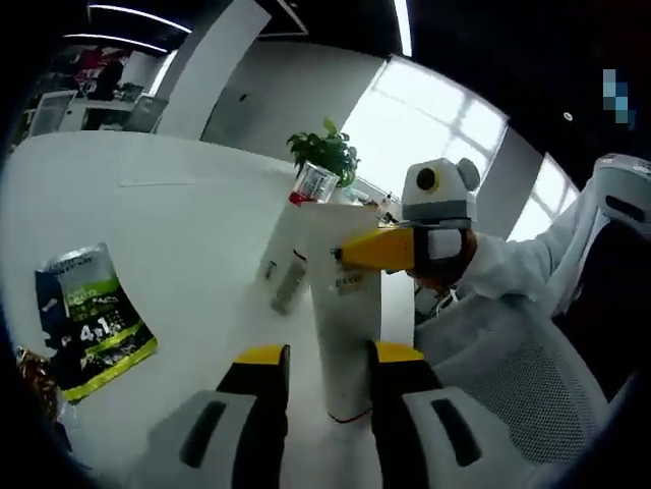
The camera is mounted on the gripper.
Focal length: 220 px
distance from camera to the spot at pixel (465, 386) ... 18.9cm
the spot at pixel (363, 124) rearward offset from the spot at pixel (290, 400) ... 211.1cm
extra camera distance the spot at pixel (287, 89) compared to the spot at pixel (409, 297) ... 184.3cm
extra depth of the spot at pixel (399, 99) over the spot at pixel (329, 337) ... 194.4cm
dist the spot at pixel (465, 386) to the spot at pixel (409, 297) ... 29.1cm
